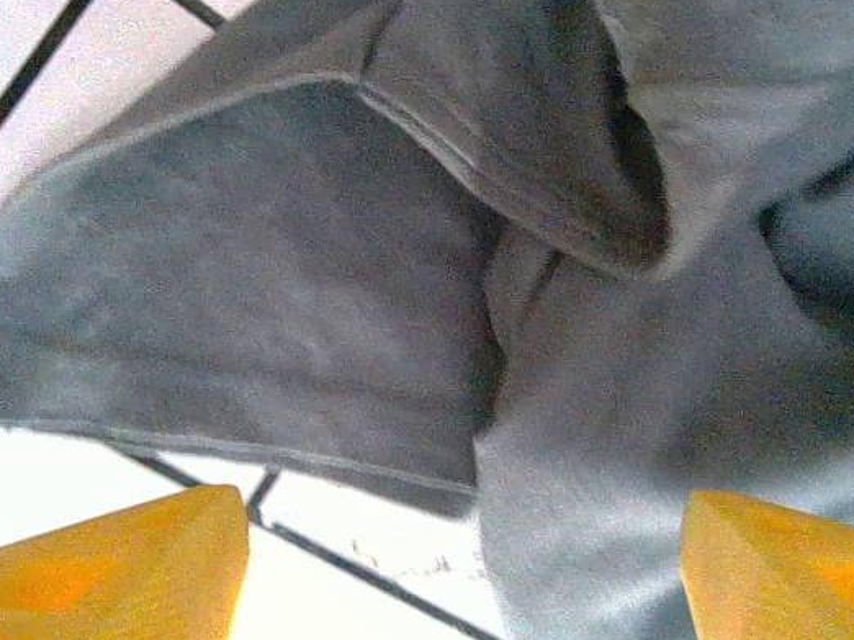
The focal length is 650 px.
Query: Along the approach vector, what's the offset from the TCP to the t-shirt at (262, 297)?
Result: Close to 3.0 inches.
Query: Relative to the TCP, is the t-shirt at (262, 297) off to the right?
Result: Nope
